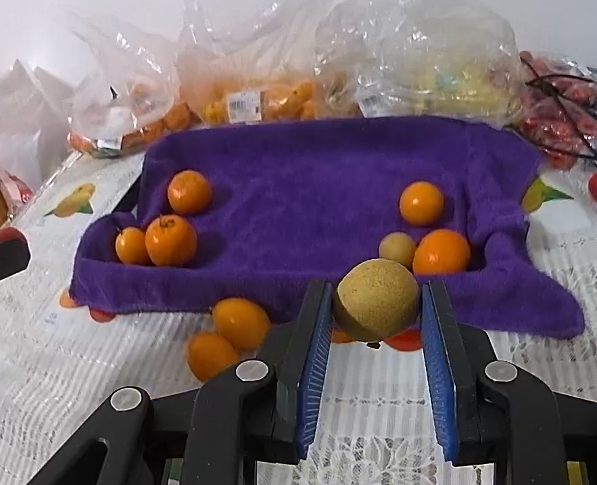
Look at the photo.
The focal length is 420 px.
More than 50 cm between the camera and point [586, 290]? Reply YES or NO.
NO
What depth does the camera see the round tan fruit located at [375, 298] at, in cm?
11.3
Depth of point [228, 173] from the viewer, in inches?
16.9
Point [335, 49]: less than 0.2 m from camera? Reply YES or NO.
NO
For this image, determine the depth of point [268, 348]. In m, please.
0.095
